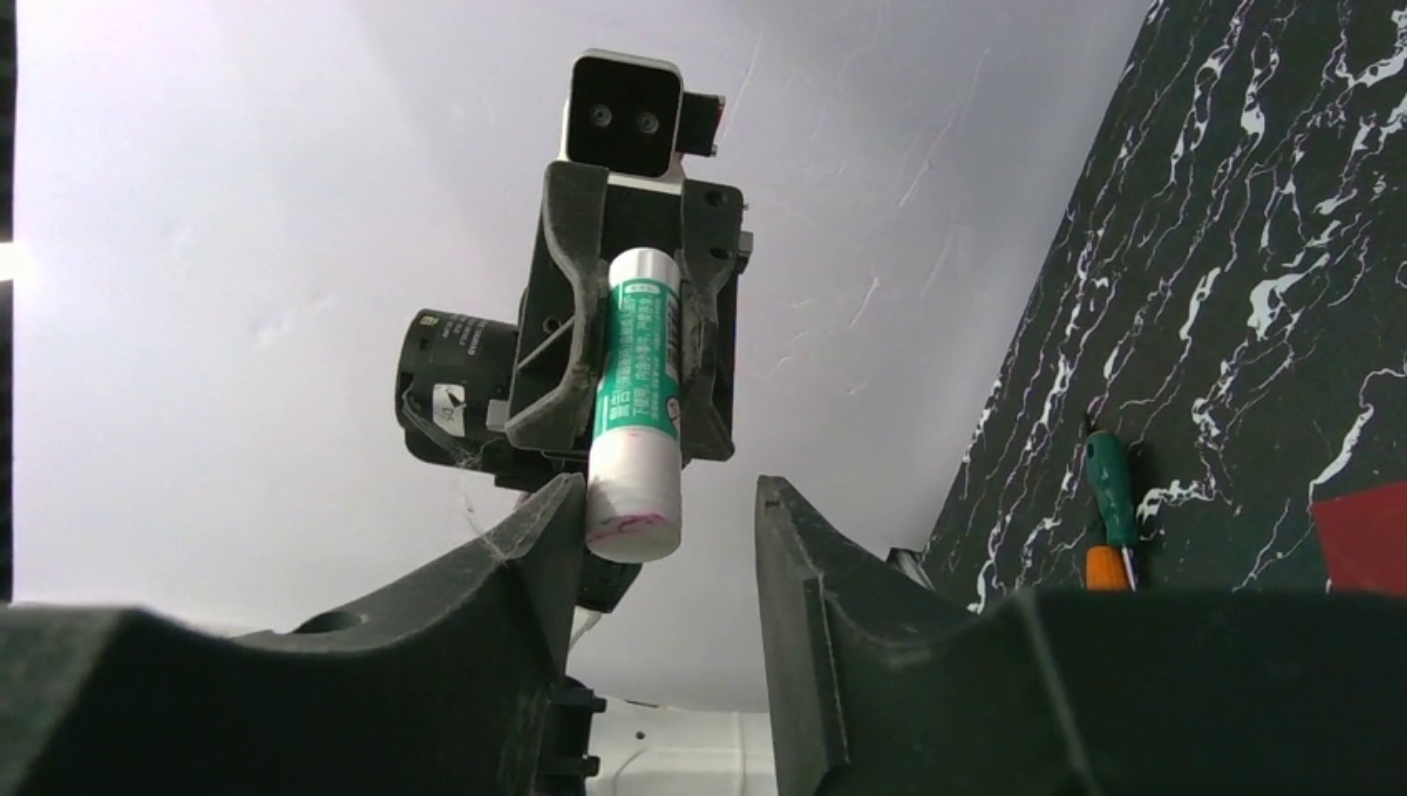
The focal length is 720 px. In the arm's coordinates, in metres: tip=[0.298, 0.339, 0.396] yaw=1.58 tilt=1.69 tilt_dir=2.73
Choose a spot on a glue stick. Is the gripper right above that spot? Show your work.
Glue stick: at (632, 463)
Going straight down, the gripper lands at: (666, 490)
Offset right in the picture ≈ 0.006 m, ignoring height (the point only appears left of the landing spot because of the viewpoint)
Offset up in the picture ≈ -0.003 m
Picture right, in the arm's axes = (cos(yaw), sin(yaw)) = (cos(1.58), sin(1.58)) = (-0.009, 1.000)
Picture up, in the arm's axes = (-sin(yaw), cos(yaw)) = (-1.000, -0.009)
Move = offset right × picture right + offset up × picture up = 0.006 × (-0.009, 1.000) + (-0.003) × (-1.000, -0.009) = (0.003, 0.006) m
Goal = tip + move = (0.298, 0.339) + (0.003, 0.006) = (0.301, 0.345) m
Distance to move = √(0.003² + 0.006²) = 0.007 m
Lined up (within 0.02 m)? 0.007 < 0.02, so yes
